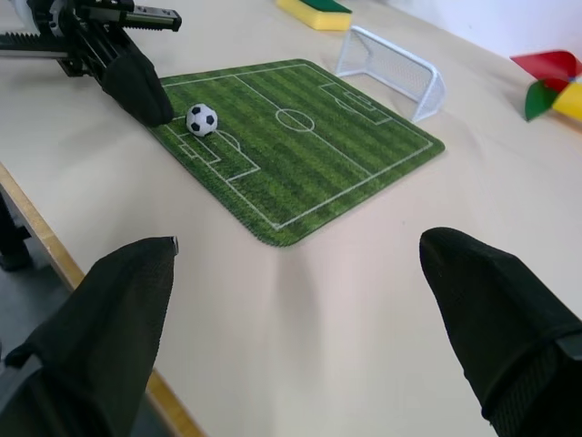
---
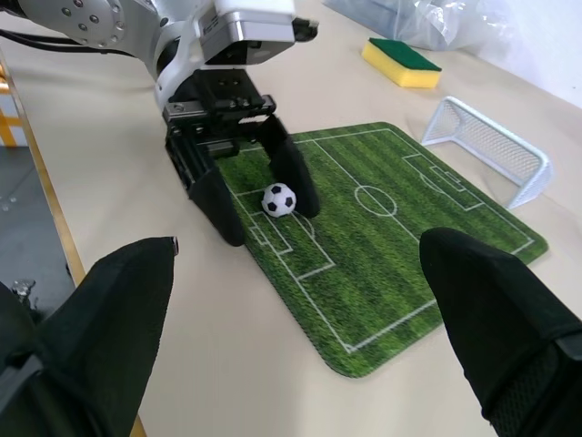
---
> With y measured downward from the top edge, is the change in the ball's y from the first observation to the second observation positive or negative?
Positive.
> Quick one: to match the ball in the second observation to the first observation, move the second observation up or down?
Up.
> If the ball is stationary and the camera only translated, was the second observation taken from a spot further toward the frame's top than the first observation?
Yes.
